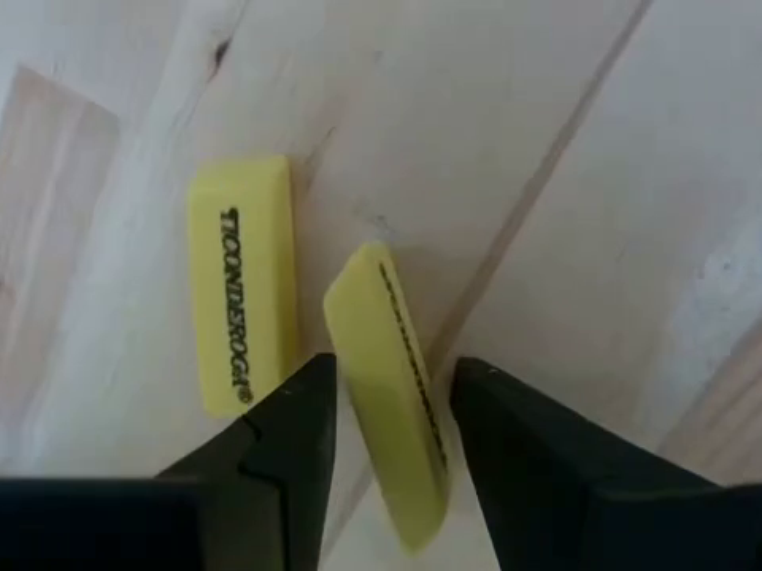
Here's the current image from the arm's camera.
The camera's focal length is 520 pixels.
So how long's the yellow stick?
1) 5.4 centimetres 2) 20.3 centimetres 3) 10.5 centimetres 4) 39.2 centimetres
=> 1) 5.4 centimetres
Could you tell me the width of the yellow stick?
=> 1.4 centimetres
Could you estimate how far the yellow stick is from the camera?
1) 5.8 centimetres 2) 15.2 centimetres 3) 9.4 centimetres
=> 3) 9.4 centimetres
